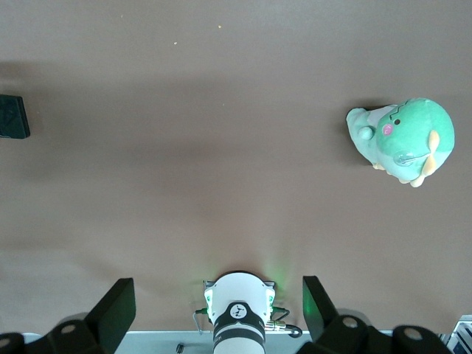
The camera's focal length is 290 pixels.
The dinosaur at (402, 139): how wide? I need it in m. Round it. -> 0.16 metres
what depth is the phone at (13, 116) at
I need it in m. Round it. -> 0.55 metres
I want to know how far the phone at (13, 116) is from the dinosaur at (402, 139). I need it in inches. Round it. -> 27 inches
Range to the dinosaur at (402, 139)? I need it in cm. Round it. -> 41 centimetres
